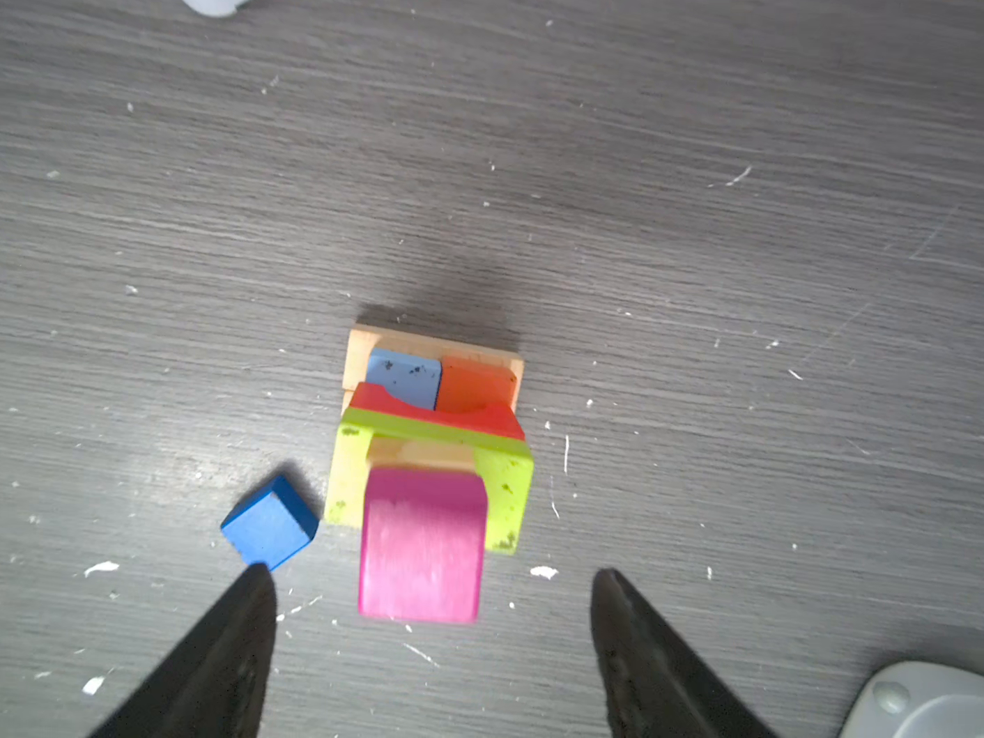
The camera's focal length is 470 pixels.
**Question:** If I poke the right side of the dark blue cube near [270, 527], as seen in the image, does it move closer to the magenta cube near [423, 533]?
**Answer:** no

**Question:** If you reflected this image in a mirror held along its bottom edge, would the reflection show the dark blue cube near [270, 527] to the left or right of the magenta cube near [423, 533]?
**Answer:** left

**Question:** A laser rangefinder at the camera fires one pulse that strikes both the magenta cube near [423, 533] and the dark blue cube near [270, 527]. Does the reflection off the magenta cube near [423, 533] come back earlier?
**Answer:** yes

